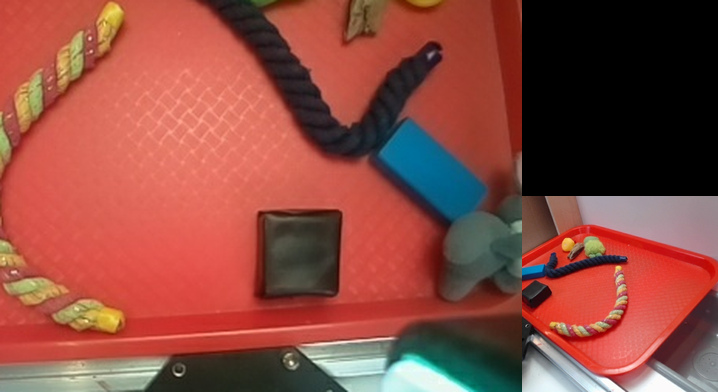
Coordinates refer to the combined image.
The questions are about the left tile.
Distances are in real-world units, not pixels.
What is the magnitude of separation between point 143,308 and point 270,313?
0.227 ft

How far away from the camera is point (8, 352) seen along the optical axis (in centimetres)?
24.9

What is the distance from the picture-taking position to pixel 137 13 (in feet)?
0.953

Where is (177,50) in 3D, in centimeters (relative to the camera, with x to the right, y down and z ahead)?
(-4.7, -8.3, 29.1)

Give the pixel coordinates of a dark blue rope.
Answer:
(281, 54)

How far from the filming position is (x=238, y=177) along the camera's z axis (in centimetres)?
28.7

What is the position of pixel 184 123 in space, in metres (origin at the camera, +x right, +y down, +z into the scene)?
(-0.042, -0.041, 0.287)

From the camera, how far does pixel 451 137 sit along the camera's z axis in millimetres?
307

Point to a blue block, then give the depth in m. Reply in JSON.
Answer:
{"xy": [427, 169], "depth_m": 0.286}

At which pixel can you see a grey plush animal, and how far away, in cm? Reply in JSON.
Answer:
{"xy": [493, 245], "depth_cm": 26.0}

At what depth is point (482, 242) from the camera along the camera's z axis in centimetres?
26.2

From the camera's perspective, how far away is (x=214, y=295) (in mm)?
278

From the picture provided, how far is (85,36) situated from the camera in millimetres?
271

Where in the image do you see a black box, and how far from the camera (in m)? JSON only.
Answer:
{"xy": [298, 254], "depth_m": 0.267}

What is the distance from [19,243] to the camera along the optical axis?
26.7cm

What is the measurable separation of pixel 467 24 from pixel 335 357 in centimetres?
21.1

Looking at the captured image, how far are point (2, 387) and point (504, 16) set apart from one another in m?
0.359

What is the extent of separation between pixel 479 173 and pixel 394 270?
7.7cm
